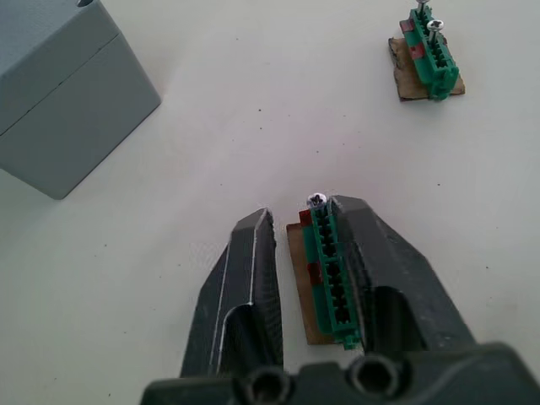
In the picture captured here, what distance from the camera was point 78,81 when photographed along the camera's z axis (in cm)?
12.4

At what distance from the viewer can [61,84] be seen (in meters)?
0.120

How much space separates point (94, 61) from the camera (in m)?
0.125

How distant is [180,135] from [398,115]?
0.093 m

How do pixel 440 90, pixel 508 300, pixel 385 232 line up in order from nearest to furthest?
pixel 385 232, pixel 508 300, pixel 440 90

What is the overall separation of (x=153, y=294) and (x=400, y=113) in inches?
4.72

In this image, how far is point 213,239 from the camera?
0.120 meters

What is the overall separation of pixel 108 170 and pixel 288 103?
0.083 m

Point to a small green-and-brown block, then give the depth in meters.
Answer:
(325,273), 0.097 meters

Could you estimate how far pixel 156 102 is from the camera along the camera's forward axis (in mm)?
153

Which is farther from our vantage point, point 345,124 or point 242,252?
point 345,124

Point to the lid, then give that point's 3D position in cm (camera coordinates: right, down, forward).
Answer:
(41,38), at (-7.7, -5.4, 10.9)

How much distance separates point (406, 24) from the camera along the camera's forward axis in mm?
154

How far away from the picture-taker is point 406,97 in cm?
14.1

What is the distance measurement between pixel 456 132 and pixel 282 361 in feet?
0.364

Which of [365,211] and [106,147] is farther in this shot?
[106,147]

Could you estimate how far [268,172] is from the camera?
13.2cm

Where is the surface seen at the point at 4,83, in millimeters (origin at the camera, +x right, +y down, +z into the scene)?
(-87, -38, 107)

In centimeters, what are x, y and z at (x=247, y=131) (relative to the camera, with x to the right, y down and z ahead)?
(-1.0, -2.9, 14.2)
